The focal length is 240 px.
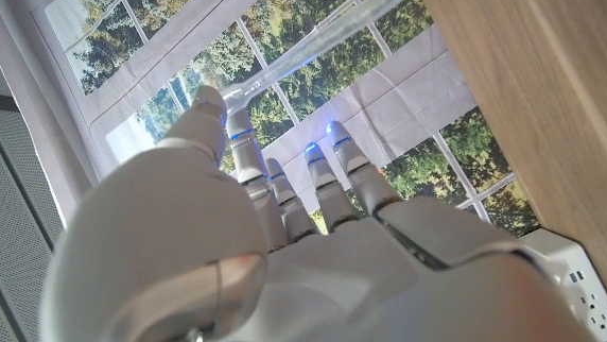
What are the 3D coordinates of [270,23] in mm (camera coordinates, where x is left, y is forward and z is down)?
(65, 469, -261)

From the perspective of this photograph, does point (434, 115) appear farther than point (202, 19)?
No

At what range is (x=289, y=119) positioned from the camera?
1.526ft

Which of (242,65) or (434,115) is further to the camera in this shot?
(242,65)

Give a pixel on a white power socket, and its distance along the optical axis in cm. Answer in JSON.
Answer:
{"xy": [581, 285], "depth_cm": 33.5}

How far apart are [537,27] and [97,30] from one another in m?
0.793

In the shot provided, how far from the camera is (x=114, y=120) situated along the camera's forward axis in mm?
542

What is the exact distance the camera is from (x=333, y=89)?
1.474 feet

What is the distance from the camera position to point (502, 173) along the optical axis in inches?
16.16

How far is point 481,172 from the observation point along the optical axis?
1.358 ft

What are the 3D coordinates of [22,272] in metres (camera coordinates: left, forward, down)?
(1.114, 0.911, 0.370)

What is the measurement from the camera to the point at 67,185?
0.546 metres

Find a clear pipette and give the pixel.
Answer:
(316, 38)

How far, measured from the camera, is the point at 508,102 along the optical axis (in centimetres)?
34.2

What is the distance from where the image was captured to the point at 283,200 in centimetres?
14.2

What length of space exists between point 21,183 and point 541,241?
1.786 m

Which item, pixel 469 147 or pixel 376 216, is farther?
pixel 469 147

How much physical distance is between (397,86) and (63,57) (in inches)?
29.97

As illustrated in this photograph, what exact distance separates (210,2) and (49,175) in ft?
1.753
